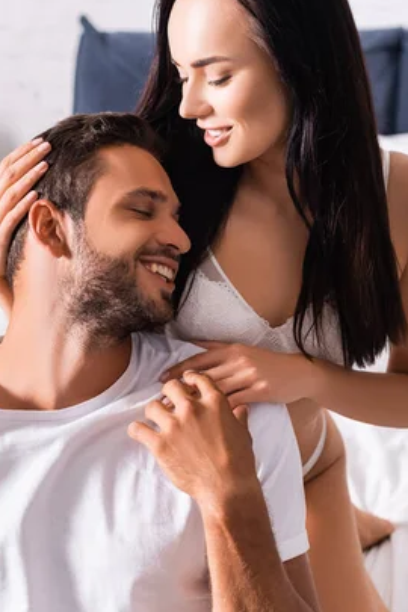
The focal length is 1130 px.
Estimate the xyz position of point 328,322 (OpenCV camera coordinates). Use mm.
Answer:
(174, 23, 1582)

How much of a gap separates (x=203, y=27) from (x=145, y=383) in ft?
1.43

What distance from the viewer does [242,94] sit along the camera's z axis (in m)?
1.38

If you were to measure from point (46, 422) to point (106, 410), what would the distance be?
2.7 inches

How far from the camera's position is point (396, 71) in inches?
112

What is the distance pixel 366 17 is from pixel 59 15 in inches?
33.6

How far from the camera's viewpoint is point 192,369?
1346mm

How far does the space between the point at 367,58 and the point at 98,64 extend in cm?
67

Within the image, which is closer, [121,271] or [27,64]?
[121,271]

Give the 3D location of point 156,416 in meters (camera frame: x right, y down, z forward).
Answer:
(-0.05, 0.12, 1.20)

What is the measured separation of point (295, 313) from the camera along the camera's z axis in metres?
1.56

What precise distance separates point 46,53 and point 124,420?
2149 mm

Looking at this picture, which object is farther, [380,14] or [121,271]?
[380,14]

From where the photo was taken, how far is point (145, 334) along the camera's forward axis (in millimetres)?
1395

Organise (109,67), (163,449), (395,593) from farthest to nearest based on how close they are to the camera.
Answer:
(109,67) > (395,593) > (163,449)

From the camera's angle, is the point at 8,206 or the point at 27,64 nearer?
the point at 8,206

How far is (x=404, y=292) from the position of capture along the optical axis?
5.39 feet

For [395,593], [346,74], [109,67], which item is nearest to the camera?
[346,74]

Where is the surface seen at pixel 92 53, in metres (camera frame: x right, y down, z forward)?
(-0.28, -0.63, 2.85)

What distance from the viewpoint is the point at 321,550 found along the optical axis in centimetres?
163

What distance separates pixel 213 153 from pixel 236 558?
22.1 inches

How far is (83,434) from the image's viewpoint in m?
1.25

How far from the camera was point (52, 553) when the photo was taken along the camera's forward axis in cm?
124
